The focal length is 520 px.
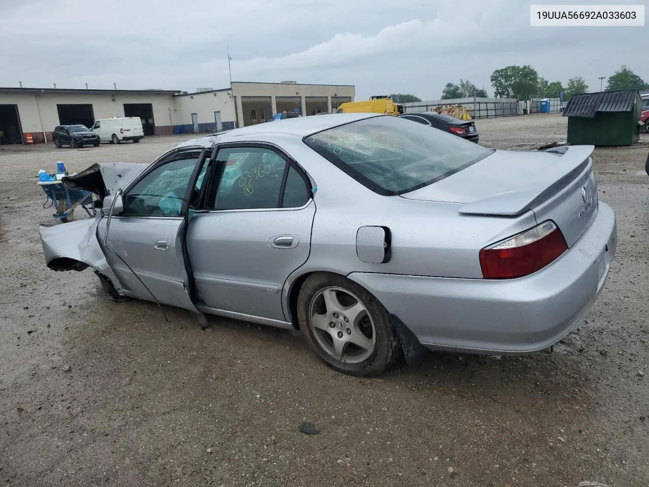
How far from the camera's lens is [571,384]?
9.64 feet

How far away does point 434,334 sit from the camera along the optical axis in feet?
8.79

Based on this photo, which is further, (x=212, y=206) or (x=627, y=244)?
(x=627, y=244)

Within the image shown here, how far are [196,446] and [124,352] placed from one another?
1.42 m

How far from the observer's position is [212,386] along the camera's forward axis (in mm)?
3242

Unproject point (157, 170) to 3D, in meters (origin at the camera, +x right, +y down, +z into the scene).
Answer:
(-1.31, -0.57, 4.05)

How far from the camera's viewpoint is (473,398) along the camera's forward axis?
9.45ft

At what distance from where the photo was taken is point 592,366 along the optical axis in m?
3.10

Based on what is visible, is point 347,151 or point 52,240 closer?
point 347,151

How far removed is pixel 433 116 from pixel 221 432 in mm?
14221

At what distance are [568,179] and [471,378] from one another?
1.28 metres

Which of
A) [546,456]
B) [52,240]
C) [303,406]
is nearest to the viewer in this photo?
[546,456]

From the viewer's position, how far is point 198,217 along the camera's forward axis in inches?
143

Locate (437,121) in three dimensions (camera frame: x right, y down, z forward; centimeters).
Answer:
(333, -358, 1514)

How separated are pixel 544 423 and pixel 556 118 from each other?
4081 centimetres

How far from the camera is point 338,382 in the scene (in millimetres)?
3154

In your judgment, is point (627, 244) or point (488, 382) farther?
point (627, 244)

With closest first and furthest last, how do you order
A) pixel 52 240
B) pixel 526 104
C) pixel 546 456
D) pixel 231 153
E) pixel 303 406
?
pixel 546 456 < pixel 303 406 < pixel 231 153 < pixel 52 240 < pixel 526 104

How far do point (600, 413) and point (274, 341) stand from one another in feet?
7.00

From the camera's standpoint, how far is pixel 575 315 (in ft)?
8.41

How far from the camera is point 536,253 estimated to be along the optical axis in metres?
2.43

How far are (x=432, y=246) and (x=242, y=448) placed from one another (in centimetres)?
140

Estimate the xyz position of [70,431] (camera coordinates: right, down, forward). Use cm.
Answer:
(-142, 105, 288)
